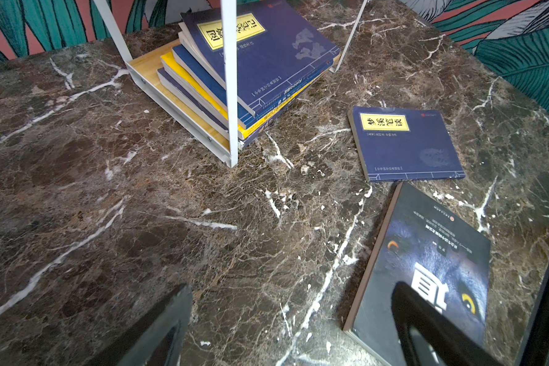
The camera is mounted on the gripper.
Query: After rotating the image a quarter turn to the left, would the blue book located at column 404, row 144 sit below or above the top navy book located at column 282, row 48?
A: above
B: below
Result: A
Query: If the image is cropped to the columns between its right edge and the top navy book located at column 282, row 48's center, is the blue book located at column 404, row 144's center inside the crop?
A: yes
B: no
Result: A
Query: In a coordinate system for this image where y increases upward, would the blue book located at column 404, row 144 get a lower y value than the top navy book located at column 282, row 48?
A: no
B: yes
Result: B
